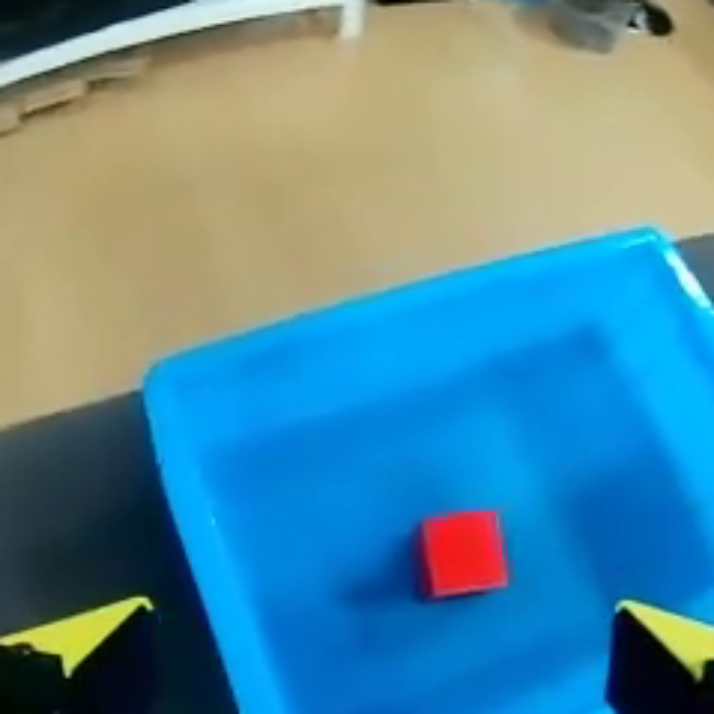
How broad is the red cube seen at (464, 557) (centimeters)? 3.2 centimeters
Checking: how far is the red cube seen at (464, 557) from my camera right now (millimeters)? 225 millimeters
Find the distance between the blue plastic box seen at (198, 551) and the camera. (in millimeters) 179 millimeters
